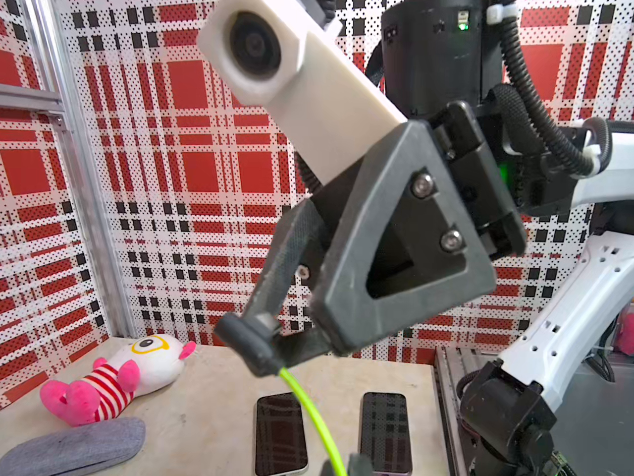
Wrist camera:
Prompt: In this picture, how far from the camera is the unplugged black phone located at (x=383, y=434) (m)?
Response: about 0.492m

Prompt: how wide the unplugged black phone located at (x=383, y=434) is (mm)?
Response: about 73mm

